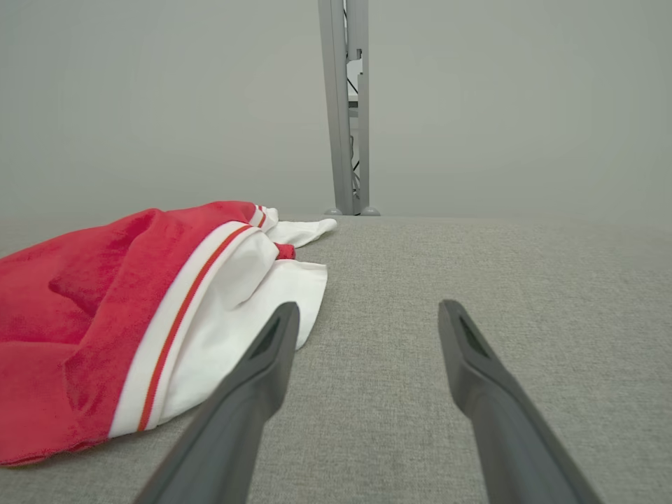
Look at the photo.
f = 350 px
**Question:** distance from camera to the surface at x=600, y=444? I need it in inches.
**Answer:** 6.1

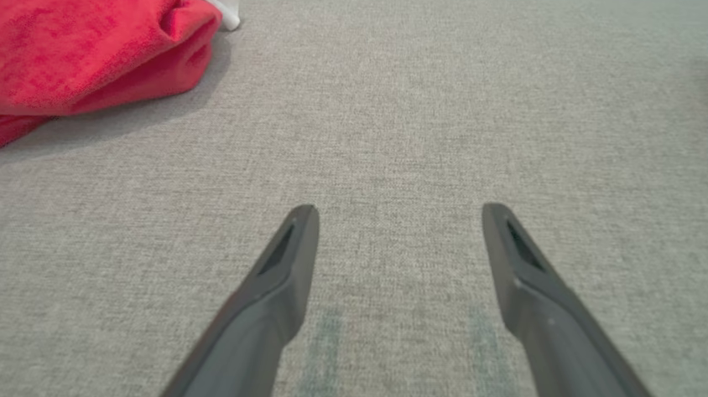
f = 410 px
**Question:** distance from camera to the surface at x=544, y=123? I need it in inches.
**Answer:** 7.2

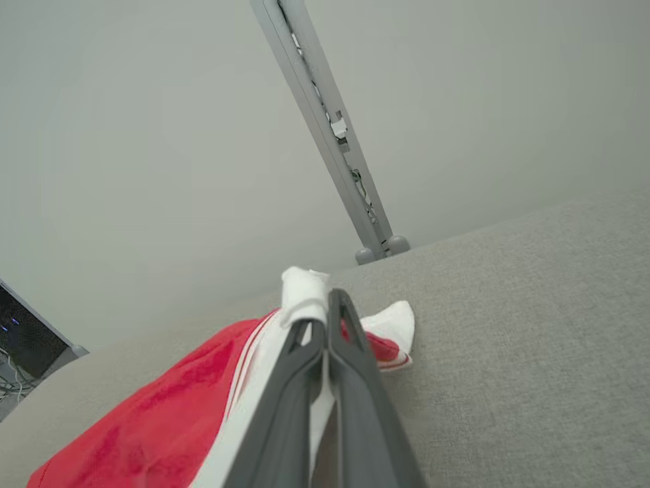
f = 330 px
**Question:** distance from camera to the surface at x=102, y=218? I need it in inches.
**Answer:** 28.6

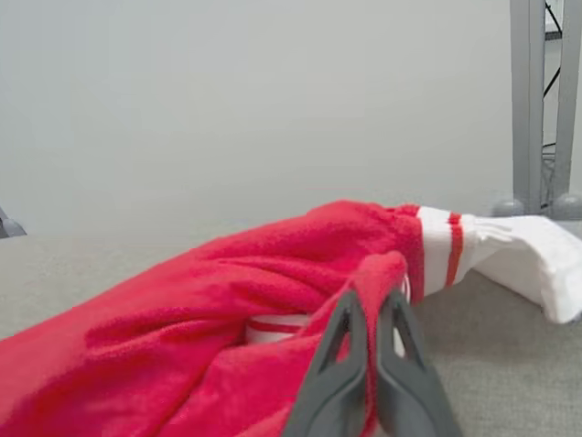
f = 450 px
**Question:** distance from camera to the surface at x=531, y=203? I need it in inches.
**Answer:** 20.5

